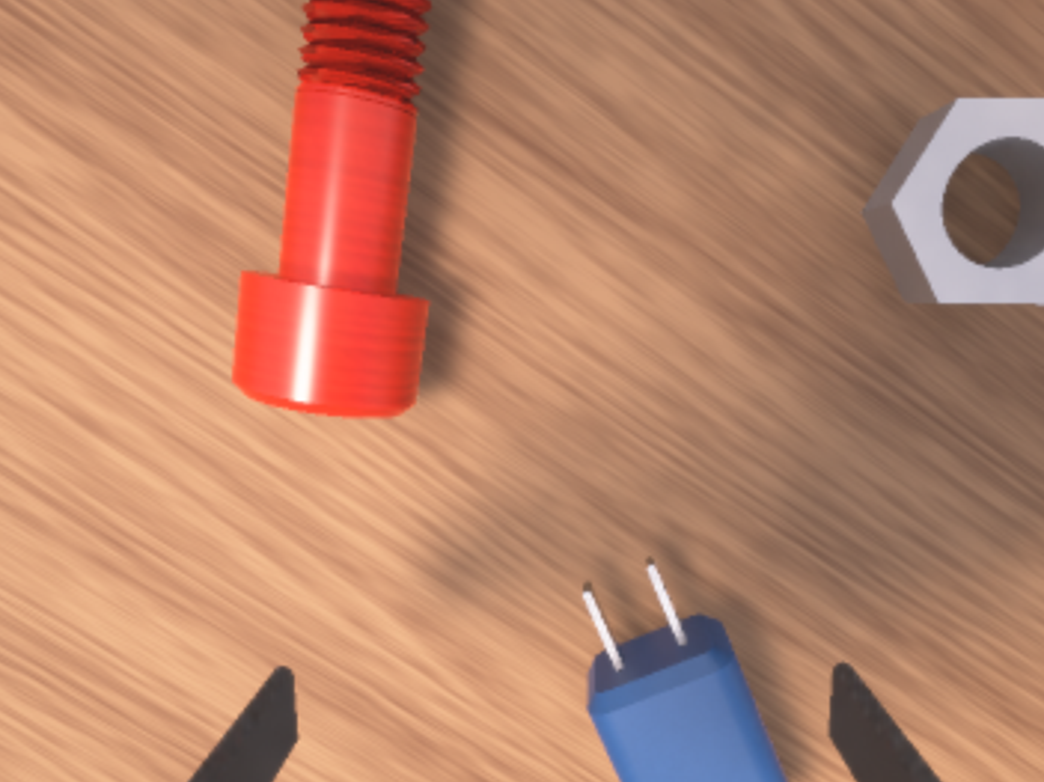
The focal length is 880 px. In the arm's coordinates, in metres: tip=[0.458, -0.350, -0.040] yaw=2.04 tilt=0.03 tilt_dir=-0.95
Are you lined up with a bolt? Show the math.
Bolt: at (352, 120)
Where the gripper would land: (571, 597)
Gap right in the image ≈ -0.033 m
Gap up in the image ≈ 0.086 m
Image right, in the arm's axes = (cos(yaw), sin(yaw)) = (cos(2.04), sin(2.04)) = (-0.452, 0.892)
Image up, in the arm's axes = (-sin(yaw), cos(yaw)) = (-0.892, -0.452)
Move = gap right × image right + gap up × image up = -0.033 × (-0.452, 0.892) + 0.086 × (-0.892, -0.452) = (-0.062, -0.068) m
Goal = tip + move = (0.458, -0.350) + (-0.062, -0.068) = (0.396, -0.418) m
Distance to move = √((-0.062)² + (-0.068)²) = 0.092 m
Lined up (within 0.02 m)? 0.092 ≥ 0.02, so no
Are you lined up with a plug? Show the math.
Plug: at (691, 750)
Where the gripper would land: (571, 597)
Gap right in the image ≈ 0.022 m
Gap up in the image ≈ -0.020 m
Image right, in the arm's axes = (cos(yaw), sin(yaw)) = (cos(2.04), sin(2.04)) = (-0.452, 0.892)
Image up, in the arm's axes = (-sin(yaw), cos(yaw)) = (-0.892, -0.452)
Move = gap right × image right + gap up × image up = 0.022 × (-0.452, 0.892) + (-0.020) × (-0.892, -0.452) = (0.008, 0.029) m
Goal = tip + move = (0.458, -0.350) + (0.008, 0.029) = (0.466, -0.321) m
Distance to move = √(0.008² + 0.029²) = 0.030 m
Lined up (within 0.02 m)? 0.030 ≥ 0.02, so no
